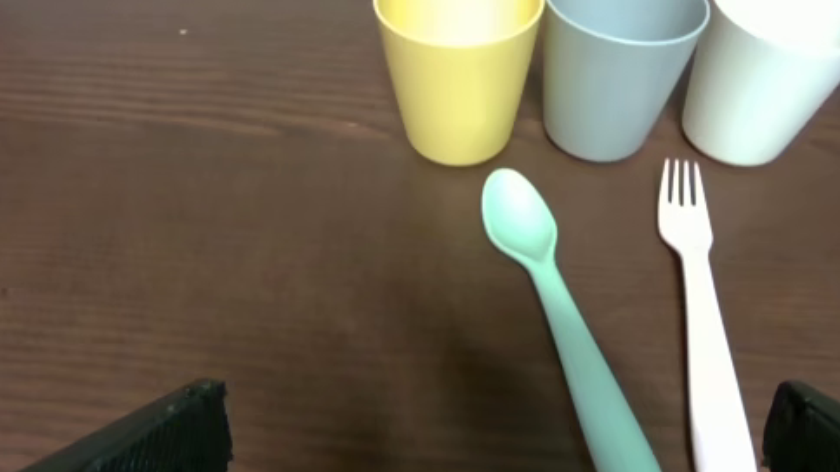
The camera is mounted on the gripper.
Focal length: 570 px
- the pale round cup at (781, 11) horizontal offset from tool tip: Right 15.3 centimeters.
- the white fork at (722, 453) distance along gripper axis: 7.3 centimeters.
- lateral correction for the white fork at (722, 453): Right.
- forward reach from the gripper tips to the pale round cup at (781, 11): 23.8 centimeters.
